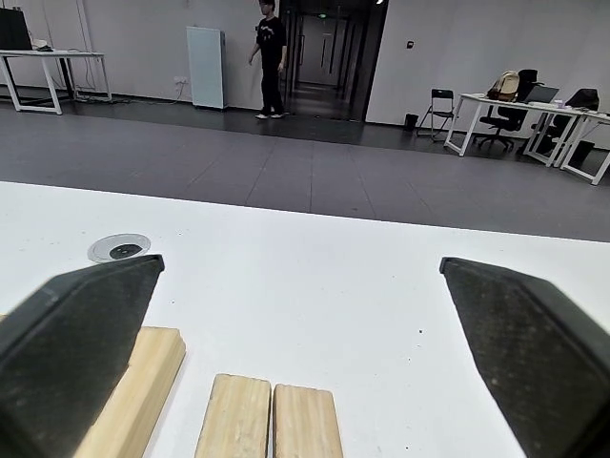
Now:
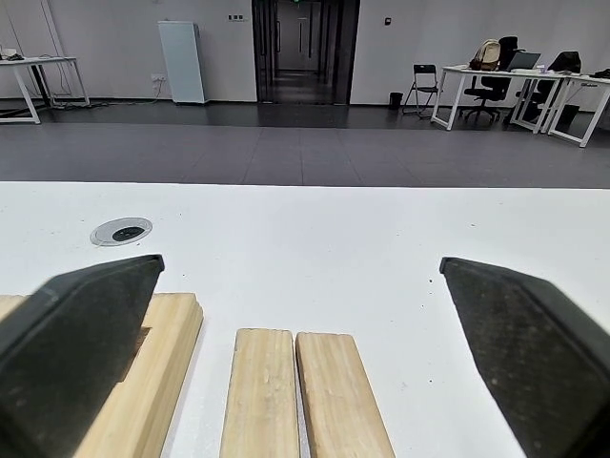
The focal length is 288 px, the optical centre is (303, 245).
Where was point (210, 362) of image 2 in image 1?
[186, 403]
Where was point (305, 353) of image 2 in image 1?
[281, 409]
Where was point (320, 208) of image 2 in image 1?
[319, 239]
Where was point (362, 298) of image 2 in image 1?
[349, 344]
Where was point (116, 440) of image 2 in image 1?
out of view
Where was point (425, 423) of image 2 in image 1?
out of view
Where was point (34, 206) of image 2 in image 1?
[39, 212]
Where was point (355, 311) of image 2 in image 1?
[340, 359]
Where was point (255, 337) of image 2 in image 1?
[233, 385]
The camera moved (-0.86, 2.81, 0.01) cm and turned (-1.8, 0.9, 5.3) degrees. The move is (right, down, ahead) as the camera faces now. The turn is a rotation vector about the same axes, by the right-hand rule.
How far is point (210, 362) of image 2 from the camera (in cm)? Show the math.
Same point in image 1: (186, 403)
Lens distortion: small
With the camera's turn undone = (186, 403) rotated by (1.8, -0.9, -5.3) degrees = (197, 402)
Shift in y = 402 - 362 = 40 px
Pixels from centre = 402 - 245 = 157 px
Depth = (focal length * move down - pixels from centre * move ahead) / shift = (288 * 2.81 - 157 * 0.01) / 40 = (809.28 - 1.57) / 40 = 807.71 / 40 = 20.2 cm
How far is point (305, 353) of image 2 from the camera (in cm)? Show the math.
Same point in image 1: (281, 409)
Lens distortion: small
With the camera's turn undone = (281, 409) rotated by (1.8, -0.9, -5.3) degrees = (291, 399)
Shift in y = 399 - 353 = 46 px
Pixels from centre = 399 - 245 = 154 px
Depth = (focal length * move down - pixels from centre * move ahead) / shift = (288 * 2.81 - 154 * 0.01) / 46 = (809.28 - 1.54) / 46 = 807.74 / 46 = 17.6 cm
